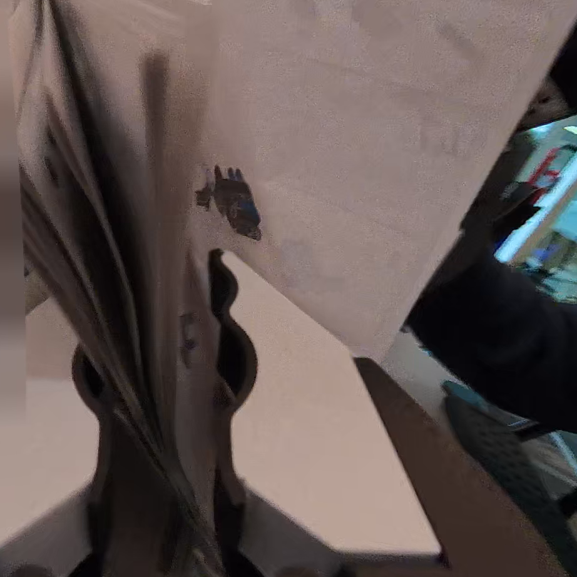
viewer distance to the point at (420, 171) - 16 centimeters
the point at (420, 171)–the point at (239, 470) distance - 11 centimeters
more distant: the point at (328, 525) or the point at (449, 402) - The point at (449, 402)
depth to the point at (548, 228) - 434 centimeters
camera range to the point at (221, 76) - 16 centimeters
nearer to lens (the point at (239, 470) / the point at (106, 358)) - The point at (239, 470)
